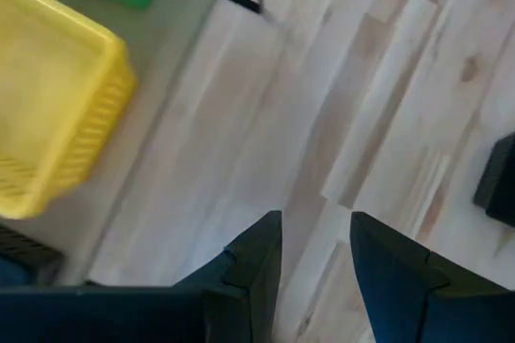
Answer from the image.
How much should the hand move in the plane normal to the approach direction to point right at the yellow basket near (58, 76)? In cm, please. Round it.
Go 18 cm left and 4 cm up.
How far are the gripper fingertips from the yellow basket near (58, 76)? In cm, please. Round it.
Around 24 cm, I'd say.
